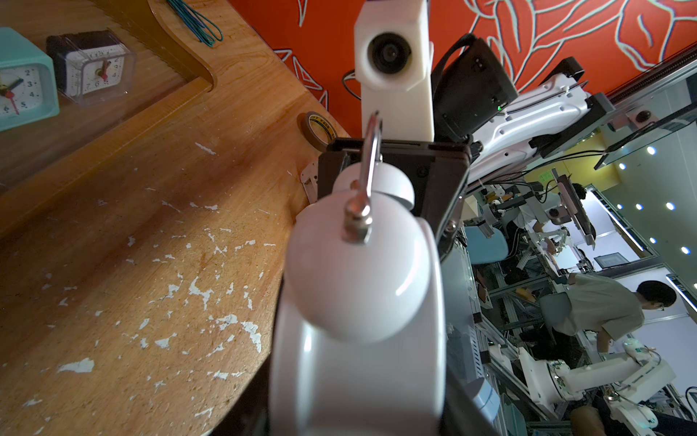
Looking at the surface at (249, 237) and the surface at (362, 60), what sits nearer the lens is the surface at (362, 60).
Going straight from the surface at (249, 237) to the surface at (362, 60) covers 27.7 cm.
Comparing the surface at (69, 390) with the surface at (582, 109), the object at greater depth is the surface at (582, 109).
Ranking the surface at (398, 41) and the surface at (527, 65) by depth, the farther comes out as the surface at (527, 65).
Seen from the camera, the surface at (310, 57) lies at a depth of 68.4 cm.
